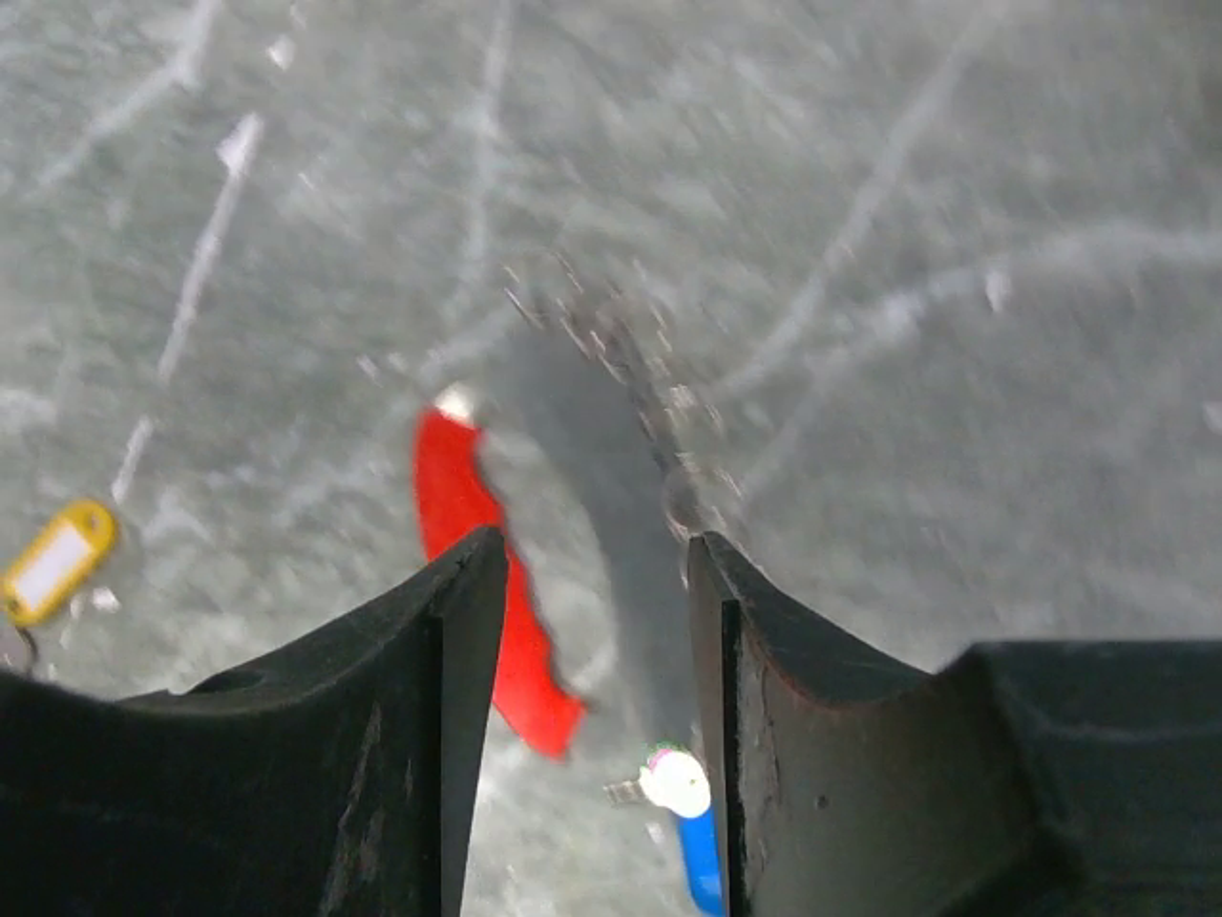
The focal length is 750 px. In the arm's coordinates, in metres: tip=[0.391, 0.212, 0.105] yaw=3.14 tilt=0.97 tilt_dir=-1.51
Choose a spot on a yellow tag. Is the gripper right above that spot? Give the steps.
Yellow tag: pixel (79, 539)
Where the gripper would land: (642, 529)
Error right in the image: about -0.193 m
Error up in the image: about -0.004 m
Image right, in the arm's axes = (cos(yaw), sin(yaw)) = (cos(3.14), sin(3.14)) = (-1.000, 0.002)
Image up, in the arm's axes = (-sin(yaw), cos(yaw)) = (-0.002, -1.000)
Move = error right * image right + error up * image up = -0.193 * (-1.000, 0.002) + (-0.004) * (-0.002, -1.000) = (0.193, 0.004) m
Goal = tip + move = (0.391, 0.212) + (0.193, 0.004) = (0.584, 0.216) m
Distance to move = sqrt(0.193^2 + 0.004^2) = 0.193 m
Lined up (within 0.02 m)? 0.193 >= 0.02, so no
